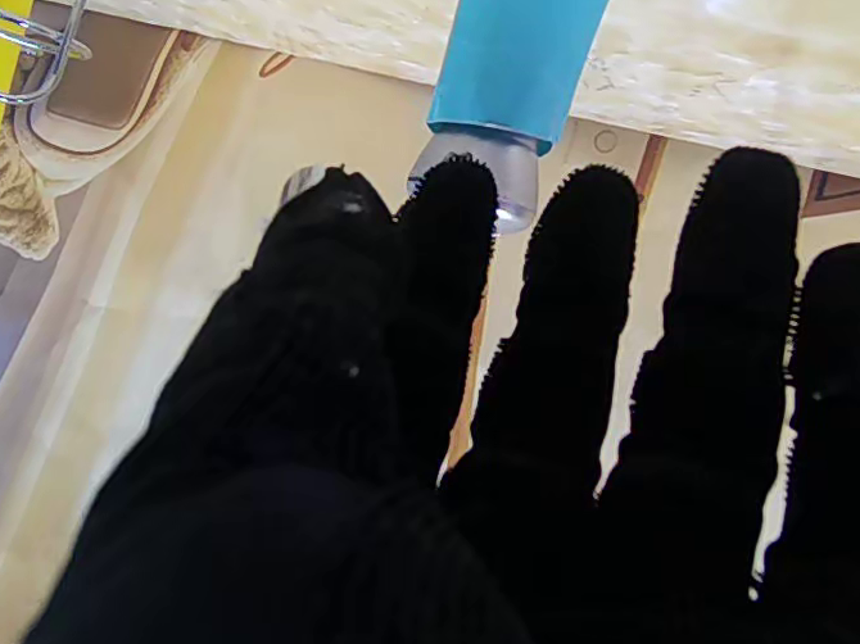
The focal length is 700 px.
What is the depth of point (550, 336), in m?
0.123
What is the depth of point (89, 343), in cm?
50.1
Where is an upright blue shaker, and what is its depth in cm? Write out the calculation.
Position in the image: (516, 42)
Opposite edges: (449, 31), (580, 77)
Size in the image = sqrt((580 - 449)^2 + (77 - 31)^2) = 139 px
Actual size ≈ 3.8 cm
Depth = focal length * actual size / size in the image = 700 * 3.8 / 139 = 19.1 cm
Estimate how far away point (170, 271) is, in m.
0.497
